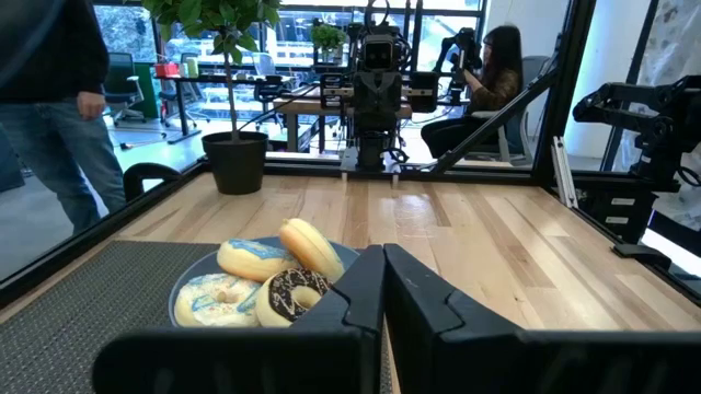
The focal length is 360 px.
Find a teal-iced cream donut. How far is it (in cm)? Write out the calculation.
Location: (252, 261)
Endpoints: (252, 279), (262, 244)
Span in the image = √((262 − 252)² + (279 − 244)²) = 36 px
True span ≈ 3.6 cm
Depth = focal length × true span ÷ span in the image = 360 × 3.6 ÷ 36 = 36.0 cm
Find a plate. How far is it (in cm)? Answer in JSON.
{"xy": [205, 267], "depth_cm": 37.2}
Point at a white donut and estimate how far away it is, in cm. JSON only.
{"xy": [215, 304], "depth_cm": 29.6}
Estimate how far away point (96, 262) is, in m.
0.424
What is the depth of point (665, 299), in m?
0.394
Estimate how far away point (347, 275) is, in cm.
8.2
